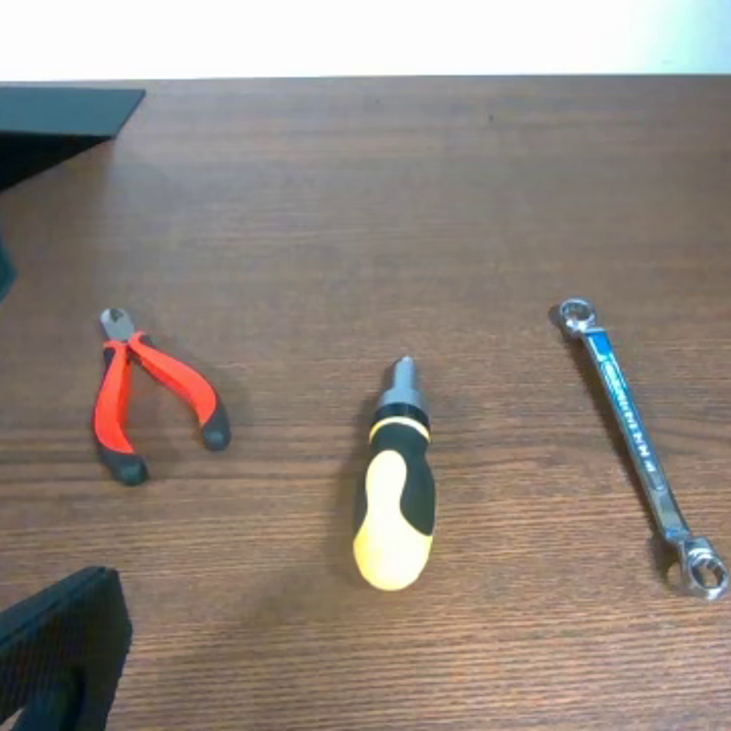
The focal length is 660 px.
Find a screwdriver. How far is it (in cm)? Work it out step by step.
Pixel: (396, 490)
Edge pixels: (366, 471), (431, 476)
Size in pixels = √((431 - 366)² + (476 - 471)²) = 65 px
Actual size ≈ 2.4 cm
Distance from the camera = focal length × actual size / size in pixels = 660 × 2.4 / 65 = 24.4 cm
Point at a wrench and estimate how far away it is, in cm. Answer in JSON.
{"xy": [699, 559], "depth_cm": 24.5}
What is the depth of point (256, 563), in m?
0.245
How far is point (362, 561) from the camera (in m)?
0.226
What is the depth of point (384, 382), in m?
0.312
